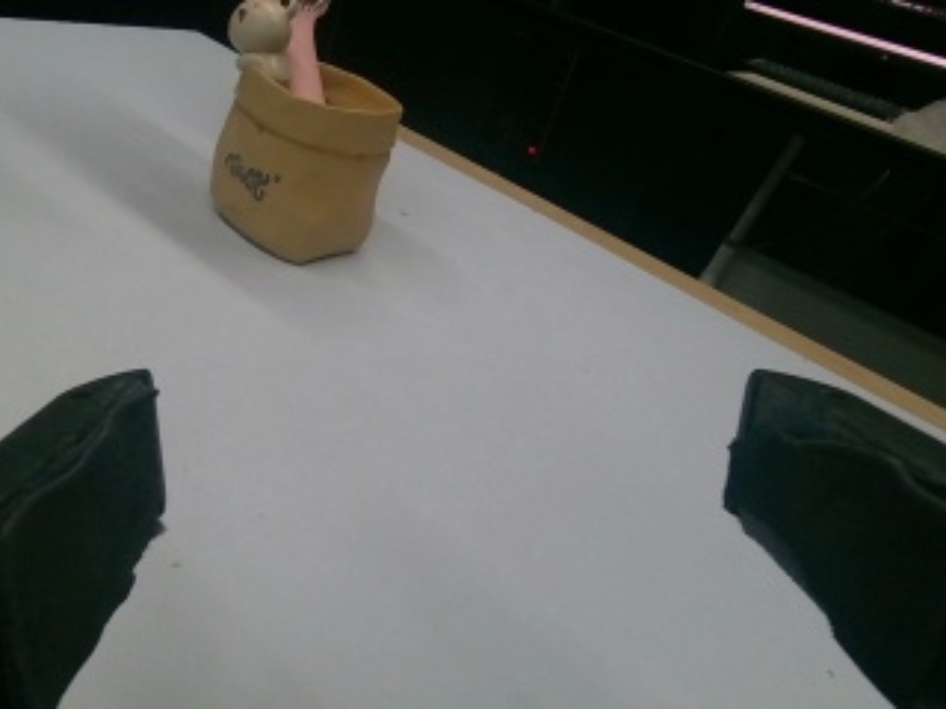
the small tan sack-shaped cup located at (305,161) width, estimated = 78 millimetres
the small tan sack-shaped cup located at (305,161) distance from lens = 281 millimetres
